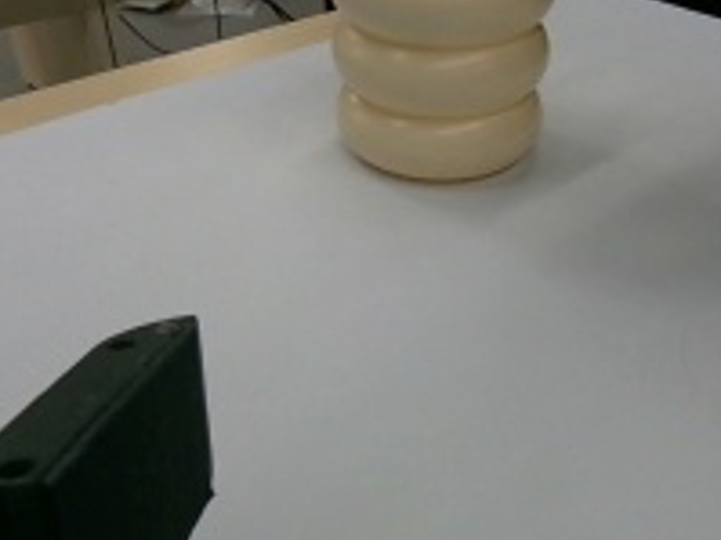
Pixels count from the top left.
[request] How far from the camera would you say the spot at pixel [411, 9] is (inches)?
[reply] 12.8
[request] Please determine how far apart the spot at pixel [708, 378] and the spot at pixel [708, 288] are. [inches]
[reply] 2.1
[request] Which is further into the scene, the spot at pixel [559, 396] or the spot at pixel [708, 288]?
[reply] spot at pixel [708, 288]
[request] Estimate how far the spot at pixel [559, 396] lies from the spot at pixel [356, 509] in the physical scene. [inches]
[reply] 3.2
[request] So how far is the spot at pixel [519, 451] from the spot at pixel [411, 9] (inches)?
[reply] 7.3
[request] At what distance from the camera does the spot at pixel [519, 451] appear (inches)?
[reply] 9.5
